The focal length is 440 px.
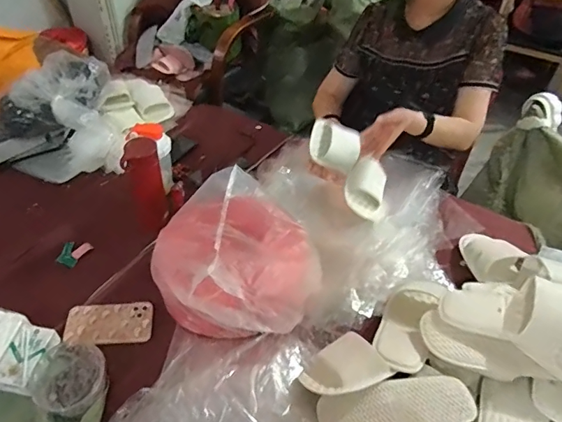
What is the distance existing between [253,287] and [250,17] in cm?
141.3

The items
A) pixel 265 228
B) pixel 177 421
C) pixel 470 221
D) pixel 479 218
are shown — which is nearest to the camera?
pixel 177 421

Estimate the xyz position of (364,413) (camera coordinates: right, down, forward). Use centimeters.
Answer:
(12.7, 31.1, 68.7)

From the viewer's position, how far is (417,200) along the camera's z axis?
982 millimetres

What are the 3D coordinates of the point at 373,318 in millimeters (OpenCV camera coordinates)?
(170, 199, 829)

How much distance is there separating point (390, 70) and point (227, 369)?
85.0cm

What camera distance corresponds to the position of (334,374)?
2.319 feet

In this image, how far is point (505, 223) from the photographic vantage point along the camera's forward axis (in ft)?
3.42

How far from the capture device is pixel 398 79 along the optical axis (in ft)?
3.83

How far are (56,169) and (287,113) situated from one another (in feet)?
4.49

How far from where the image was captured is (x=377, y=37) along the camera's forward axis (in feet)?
3.76

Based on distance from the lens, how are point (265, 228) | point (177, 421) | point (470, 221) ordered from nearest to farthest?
point (177, 421) < point (265, 228) < point (470, 221)

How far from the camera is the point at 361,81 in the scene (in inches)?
47.92

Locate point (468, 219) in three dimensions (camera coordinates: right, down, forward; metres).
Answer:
(0.377, 0.016, 0.919)

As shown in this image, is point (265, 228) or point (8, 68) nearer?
point (265, 228)

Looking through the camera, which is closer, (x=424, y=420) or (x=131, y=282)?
(x=424, y=420)

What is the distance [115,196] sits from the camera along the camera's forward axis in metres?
1.02

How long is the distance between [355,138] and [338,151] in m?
0.05

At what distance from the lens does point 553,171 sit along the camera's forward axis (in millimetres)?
1233

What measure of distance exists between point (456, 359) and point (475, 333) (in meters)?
0.05

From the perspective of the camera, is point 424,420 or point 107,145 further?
point 107,145

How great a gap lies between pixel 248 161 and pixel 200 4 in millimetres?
1023

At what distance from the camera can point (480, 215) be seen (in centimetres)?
107.3
